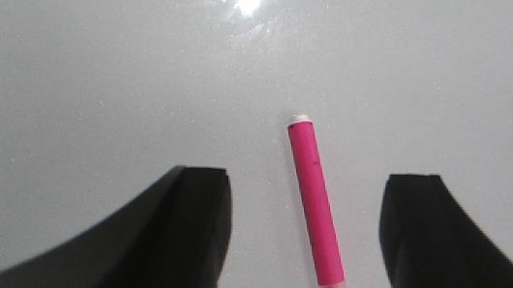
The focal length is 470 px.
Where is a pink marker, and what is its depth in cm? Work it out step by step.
Pixel: (325, 252)
Edge pixels: (309, 235), (334, 230)
Size in the image = √((334 - 309)² + (235 - 230)²) = 25 px
Actual size ≈ 1.5 cm
Depth = focal length × actual size / size in the image = 470 × 1.5 / 25 = 28.2 cm
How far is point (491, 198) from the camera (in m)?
0.290
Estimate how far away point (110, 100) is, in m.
0.302
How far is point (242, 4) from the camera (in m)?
0.322
